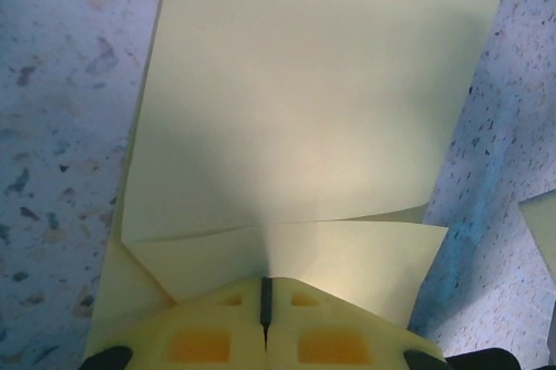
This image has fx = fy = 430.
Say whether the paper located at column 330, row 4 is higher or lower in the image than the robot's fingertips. higher
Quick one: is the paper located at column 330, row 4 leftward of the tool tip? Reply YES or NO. NO
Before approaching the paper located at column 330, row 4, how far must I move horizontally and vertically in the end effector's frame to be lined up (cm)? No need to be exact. right by 1 cm, up by 6 cm
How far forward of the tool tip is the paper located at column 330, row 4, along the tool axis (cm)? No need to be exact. 2 cm
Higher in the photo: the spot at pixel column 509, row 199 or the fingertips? the spot at pixel column 509, row 199
